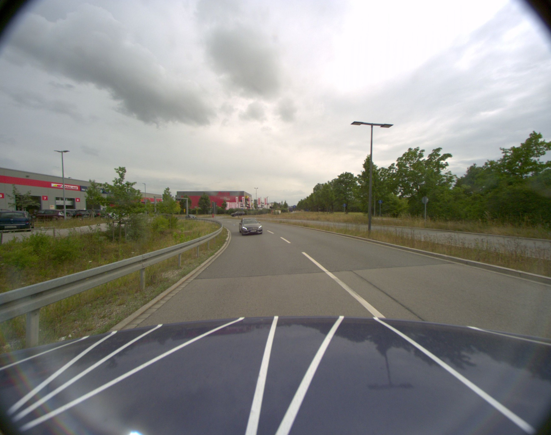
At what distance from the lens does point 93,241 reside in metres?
13.5

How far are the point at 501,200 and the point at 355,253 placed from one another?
14080 mm

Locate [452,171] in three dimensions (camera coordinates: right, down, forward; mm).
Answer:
(18969, -5136, 20875)

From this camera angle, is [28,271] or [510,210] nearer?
[28,271]

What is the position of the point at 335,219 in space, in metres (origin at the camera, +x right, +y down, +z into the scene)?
(8.36, -0.07, 27.54)

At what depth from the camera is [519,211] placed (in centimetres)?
1262

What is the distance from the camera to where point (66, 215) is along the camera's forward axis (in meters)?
21.1

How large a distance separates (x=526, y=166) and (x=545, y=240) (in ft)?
43.7

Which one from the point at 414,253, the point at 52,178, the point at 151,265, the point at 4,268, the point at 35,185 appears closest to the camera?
the point at 151,265

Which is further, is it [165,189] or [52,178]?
[52,178]

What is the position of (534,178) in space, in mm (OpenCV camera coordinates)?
(18803, -2972, 14125)

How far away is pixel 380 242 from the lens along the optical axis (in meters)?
9.45

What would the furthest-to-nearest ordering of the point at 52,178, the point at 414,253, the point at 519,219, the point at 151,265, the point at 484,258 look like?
the point at 52,178 → the point at 519,219 → the point at 414,253 → the point at 484,258 → the point at 151,265

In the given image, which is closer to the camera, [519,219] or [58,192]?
[519,219]

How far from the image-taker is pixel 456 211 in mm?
17773

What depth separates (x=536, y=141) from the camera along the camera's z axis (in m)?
15.4

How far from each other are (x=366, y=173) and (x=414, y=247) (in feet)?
53.9

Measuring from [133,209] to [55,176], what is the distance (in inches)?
1176

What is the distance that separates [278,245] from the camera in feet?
37.0

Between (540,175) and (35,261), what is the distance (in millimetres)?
32576

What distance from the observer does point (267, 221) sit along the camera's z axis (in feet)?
109

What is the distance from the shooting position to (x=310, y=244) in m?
10.9

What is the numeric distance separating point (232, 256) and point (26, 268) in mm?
9395
